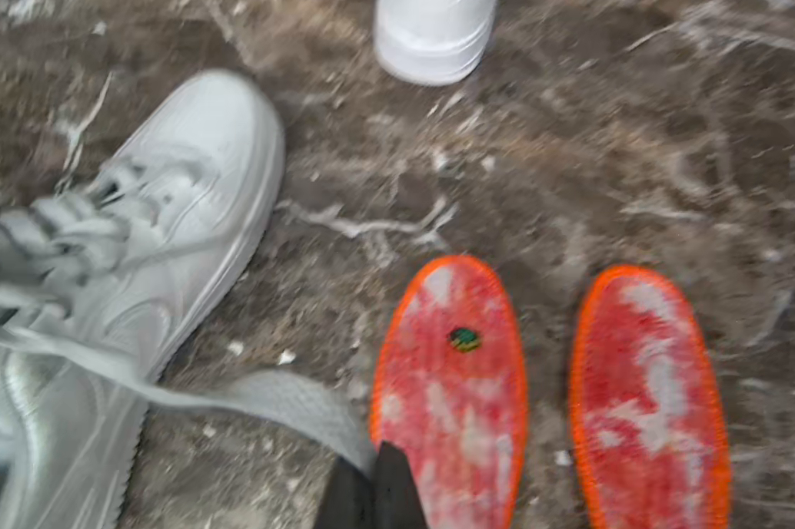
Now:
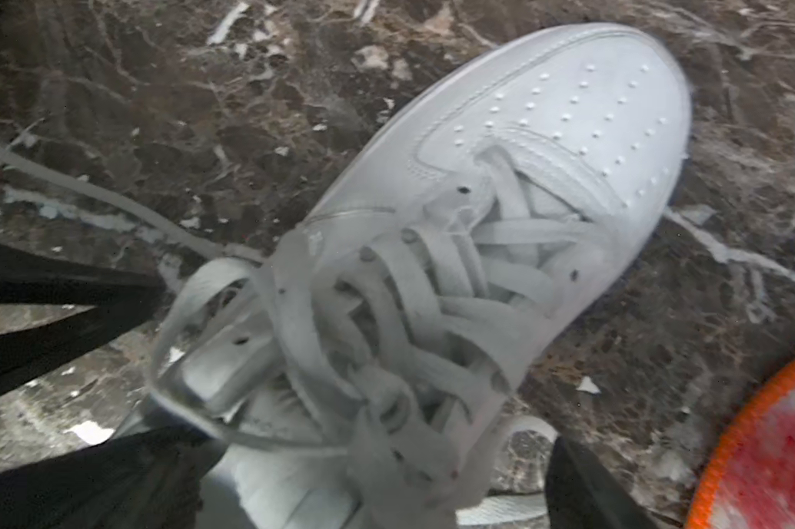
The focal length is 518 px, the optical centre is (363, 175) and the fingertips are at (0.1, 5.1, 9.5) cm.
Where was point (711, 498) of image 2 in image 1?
[378, 396]
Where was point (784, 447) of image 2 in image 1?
[415, 338]
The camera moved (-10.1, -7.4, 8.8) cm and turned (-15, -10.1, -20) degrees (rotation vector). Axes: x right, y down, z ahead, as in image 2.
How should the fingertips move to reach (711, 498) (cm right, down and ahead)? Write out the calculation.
Match in image 1: (378, 396)
Lens distortion: small
Corrected for the turn = (378, 396) rotated by (15, 10.1, 20) degrees = (415, 260)
Parallax in x = 415 - 711 = -296 px
Pixels from centre = 415 - 363 = 52 px
Depth = (focal length * move right - pixels from centre * move ahead) / parallax = (518 * (-10.1) - 52 * 8.8) / (-296) = (-5231.8 - 457.6) / (-296) = -5689.4 / (-296) = 19.2 cm
Right of the camera ~ 12.9 cm
Down from the camera ~ 11.2 cm
Offset = (right, down, depth) - fingertips = (12.9, 11.2, 19.2) - (0.1, 5.1, 9.5) = (12.8, 6.1, 9.7) cm
Would closing now pinch that exact spot? no
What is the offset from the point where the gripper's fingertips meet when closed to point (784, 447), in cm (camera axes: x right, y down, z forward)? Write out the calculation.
Match in image 1: (415, 338)
Lens distortion: small
Corrected for the turn = (415, 338) rotated by (15, 10.1, 20) degrees = (468, 225)
Parallax in x = 468 - 784 = -316 px
Pixels from centre = 468 - 363 = 105 px
Depth = (focal length * move right - pixels from centre * move ahead) / parallax = (518 * (-10.1) - 105 * 8.8) / (-316) = (-5231.8 - 924) / (-316) = -6155.8 / (-316) = 19.5 cm
Right of the camera ~ 15.9 cm
Down from the camera ~ 9.6 cm
Offset = (right, down, depth) - fingertips = (15.9, 9.6, 19.5) - (0.1, 5.1, 9.5) = (15.8, 4.5, 10.0) cm
Would closing now pinch that exact spot? no
